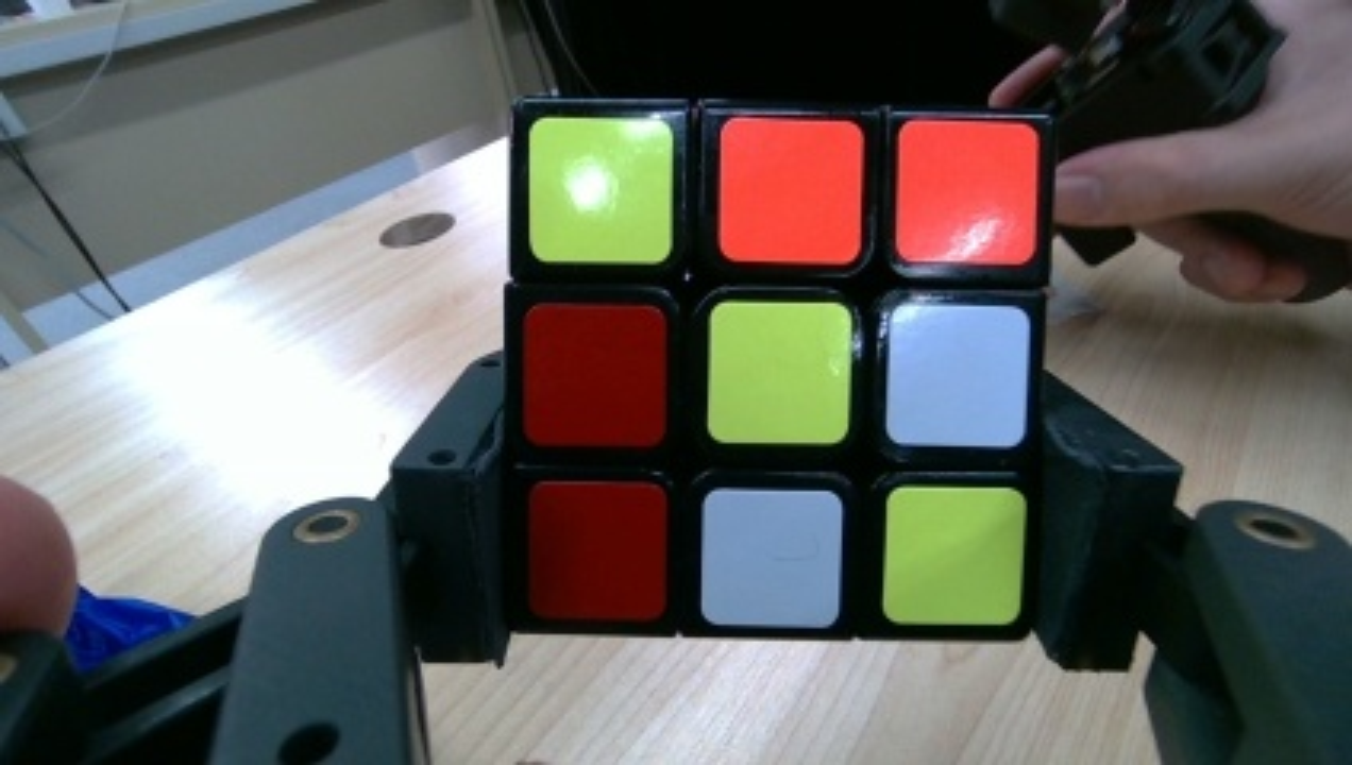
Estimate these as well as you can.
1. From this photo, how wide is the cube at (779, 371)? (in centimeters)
6.1 cm
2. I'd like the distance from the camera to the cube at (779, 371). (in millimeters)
Looks like 79 mm.
